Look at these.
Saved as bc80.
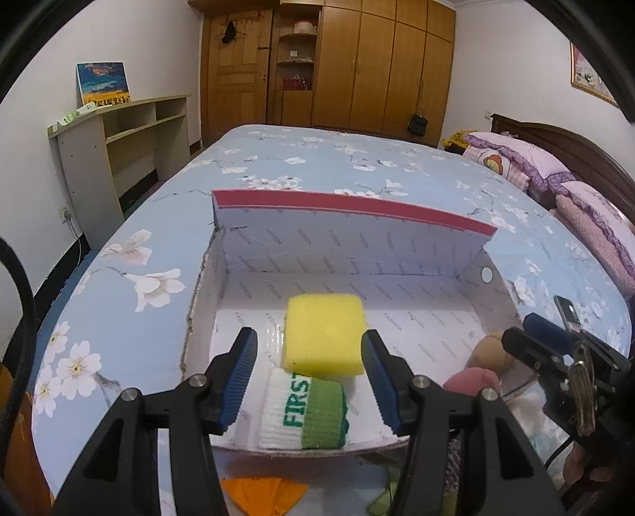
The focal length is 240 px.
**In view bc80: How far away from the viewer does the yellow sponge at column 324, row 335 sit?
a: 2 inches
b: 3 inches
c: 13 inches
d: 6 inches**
d: 6 inches

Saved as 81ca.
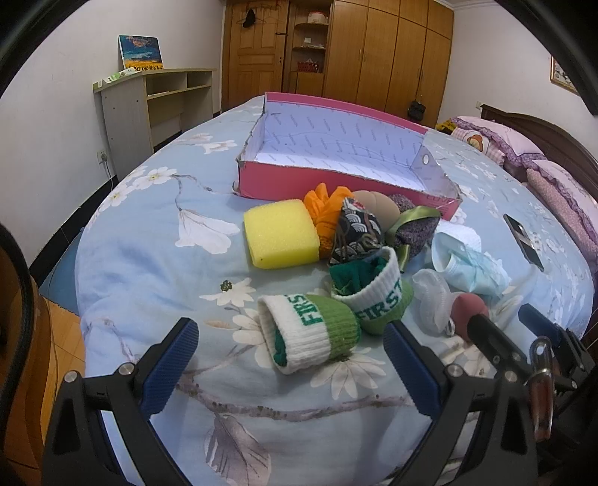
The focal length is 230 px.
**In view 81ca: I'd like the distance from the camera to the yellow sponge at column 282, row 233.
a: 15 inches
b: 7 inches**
b: 7 inches

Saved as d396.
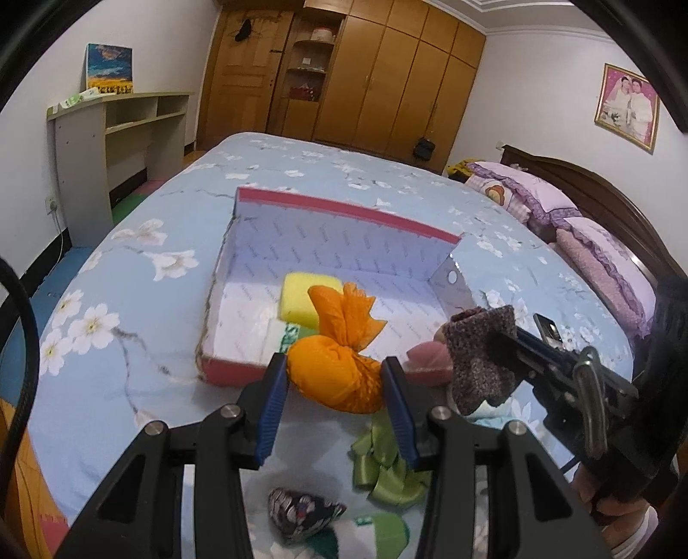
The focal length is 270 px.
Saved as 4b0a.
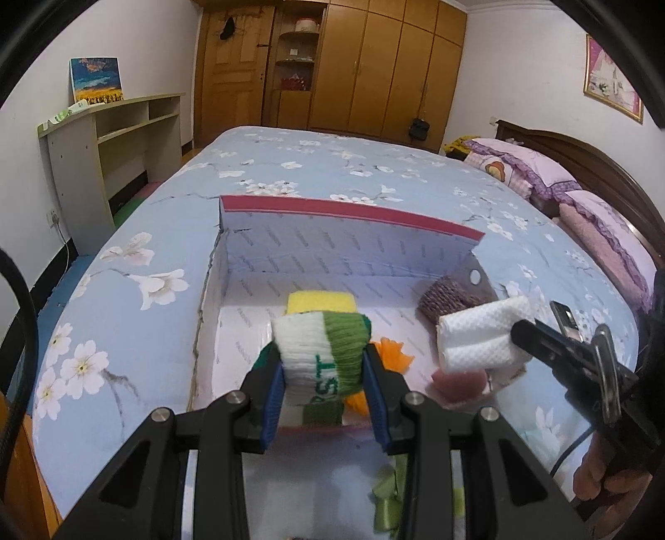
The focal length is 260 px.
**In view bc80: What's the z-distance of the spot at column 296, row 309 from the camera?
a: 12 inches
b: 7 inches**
b: 7 inches

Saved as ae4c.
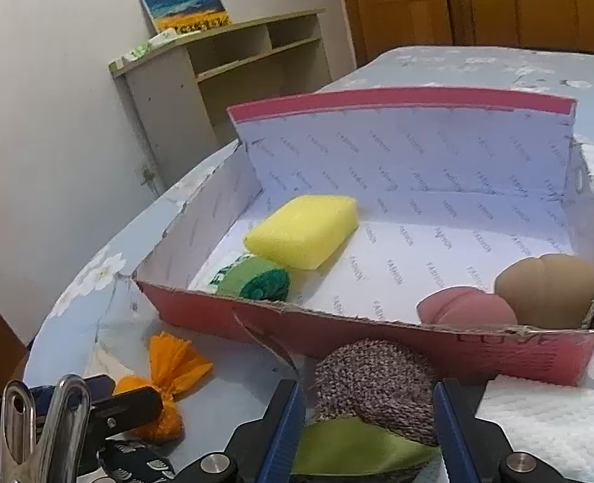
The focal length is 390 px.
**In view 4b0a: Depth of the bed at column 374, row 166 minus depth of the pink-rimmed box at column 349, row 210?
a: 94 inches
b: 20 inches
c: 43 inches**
b: 20 inches

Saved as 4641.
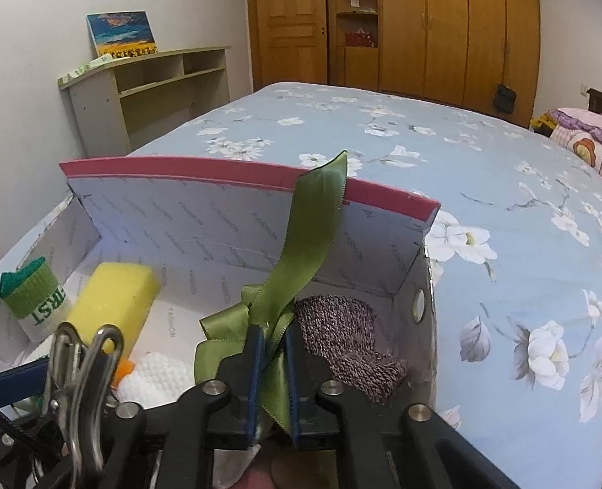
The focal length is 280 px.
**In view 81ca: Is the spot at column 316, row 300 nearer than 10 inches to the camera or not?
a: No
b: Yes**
b: Yes

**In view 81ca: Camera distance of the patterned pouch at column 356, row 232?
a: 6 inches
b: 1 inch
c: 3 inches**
a: 6 inches

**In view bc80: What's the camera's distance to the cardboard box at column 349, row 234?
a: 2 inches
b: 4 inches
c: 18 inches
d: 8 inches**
d: 8 inches

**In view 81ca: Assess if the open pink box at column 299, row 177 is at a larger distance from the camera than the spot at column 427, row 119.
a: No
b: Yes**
a: No

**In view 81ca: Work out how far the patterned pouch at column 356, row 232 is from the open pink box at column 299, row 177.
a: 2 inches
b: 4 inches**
b: 4 inches

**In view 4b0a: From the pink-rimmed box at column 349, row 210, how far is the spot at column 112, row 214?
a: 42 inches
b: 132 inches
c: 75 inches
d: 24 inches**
c: 75 inches

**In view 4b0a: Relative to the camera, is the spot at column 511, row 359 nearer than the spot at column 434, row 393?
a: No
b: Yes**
b: Yes

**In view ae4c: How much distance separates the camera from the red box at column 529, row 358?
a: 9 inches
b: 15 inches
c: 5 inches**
c: 5 inches

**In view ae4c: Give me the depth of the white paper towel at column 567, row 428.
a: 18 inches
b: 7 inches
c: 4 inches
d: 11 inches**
c: 4 inches

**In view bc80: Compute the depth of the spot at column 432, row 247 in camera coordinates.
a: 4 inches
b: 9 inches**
b: 9 inches

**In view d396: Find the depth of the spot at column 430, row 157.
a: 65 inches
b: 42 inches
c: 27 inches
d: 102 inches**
d: 102 inches

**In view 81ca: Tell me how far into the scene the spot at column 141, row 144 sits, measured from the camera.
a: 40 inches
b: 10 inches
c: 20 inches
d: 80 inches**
a: 40 inches

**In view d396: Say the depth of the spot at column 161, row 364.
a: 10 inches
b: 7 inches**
b: 7 inches

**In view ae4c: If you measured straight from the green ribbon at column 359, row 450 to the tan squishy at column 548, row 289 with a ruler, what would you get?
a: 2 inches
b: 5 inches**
b: 5 inches

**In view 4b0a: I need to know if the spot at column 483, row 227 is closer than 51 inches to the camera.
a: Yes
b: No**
a: Yes

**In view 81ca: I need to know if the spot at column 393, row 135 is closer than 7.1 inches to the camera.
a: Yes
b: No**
b: No

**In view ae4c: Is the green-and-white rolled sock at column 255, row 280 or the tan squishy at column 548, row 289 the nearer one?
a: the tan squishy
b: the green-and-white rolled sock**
a: the tan squishy

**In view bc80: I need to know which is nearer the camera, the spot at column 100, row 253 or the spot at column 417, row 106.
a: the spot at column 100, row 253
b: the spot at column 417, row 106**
a: the spot at column 100, row 253

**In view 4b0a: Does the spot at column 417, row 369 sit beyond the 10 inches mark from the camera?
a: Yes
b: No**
b: No

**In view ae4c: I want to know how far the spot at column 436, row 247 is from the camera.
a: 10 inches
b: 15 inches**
a: 10 inches

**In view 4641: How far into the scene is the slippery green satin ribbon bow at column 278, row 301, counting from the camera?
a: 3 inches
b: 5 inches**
b: 5 inches

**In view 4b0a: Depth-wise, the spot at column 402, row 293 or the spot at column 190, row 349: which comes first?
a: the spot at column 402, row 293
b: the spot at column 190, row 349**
b: the spot at column 190, row 349

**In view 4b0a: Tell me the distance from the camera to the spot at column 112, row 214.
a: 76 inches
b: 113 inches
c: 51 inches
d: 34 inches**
c: 51 inches

